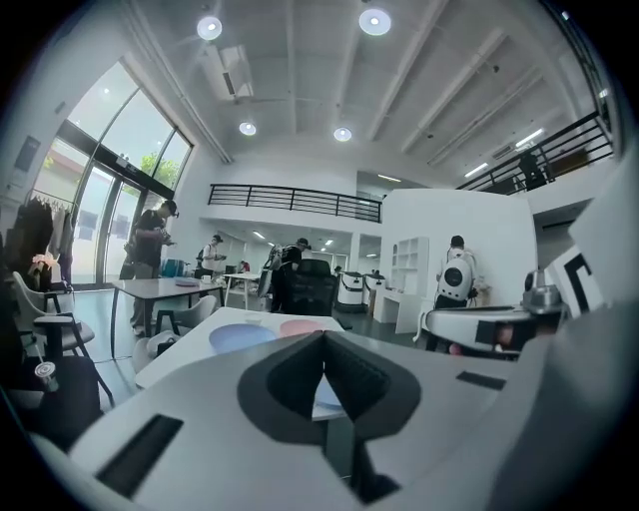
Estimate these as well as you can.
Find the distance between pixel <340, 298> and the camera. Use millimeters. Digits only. 3810
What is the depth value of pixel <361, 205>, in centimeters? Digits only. 484.1
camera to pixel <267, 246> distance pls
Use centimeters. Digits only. 698.6
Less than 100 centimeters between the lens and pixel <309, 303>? No.
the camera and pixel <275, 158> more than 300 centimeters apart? Yes.
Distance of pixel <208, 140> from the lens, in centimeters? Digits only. 344.1
